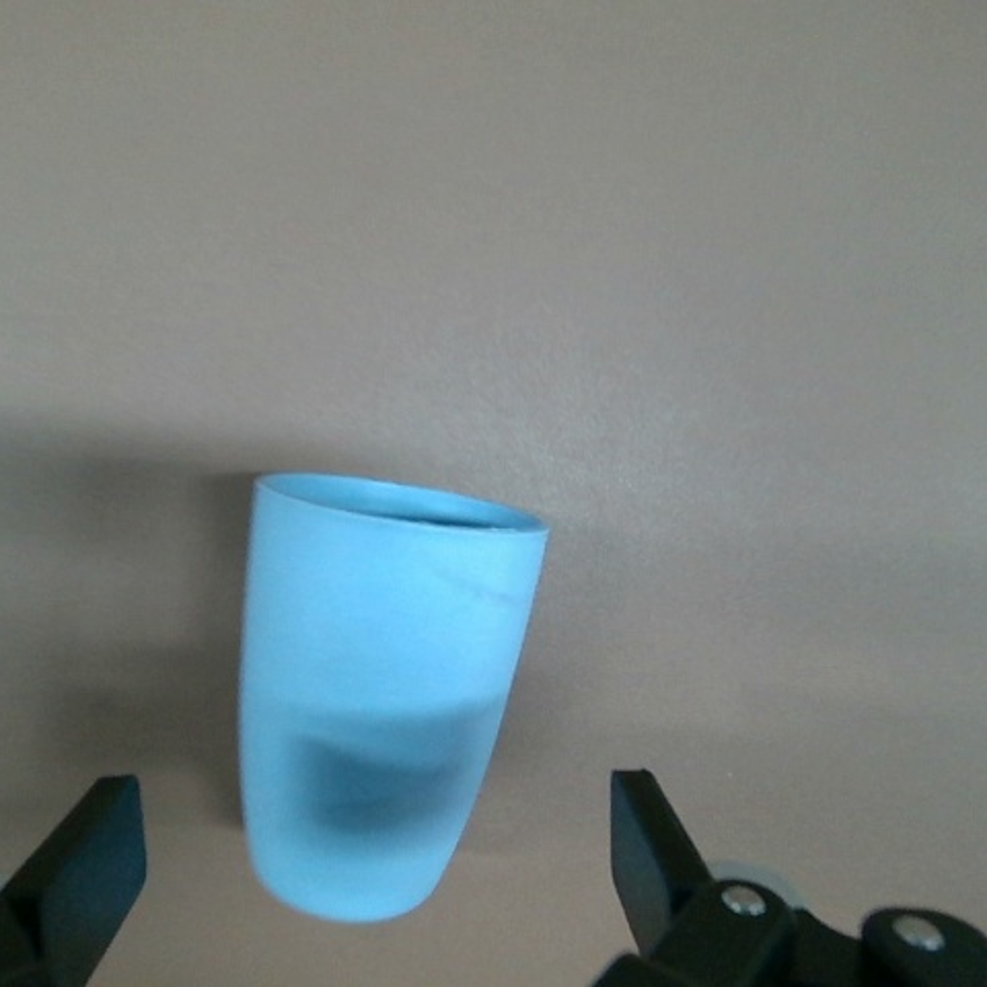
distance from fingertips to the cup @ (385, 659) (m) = 0.026
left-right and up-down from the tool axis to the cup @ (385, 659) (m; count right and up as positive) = (0.001, 0.023)
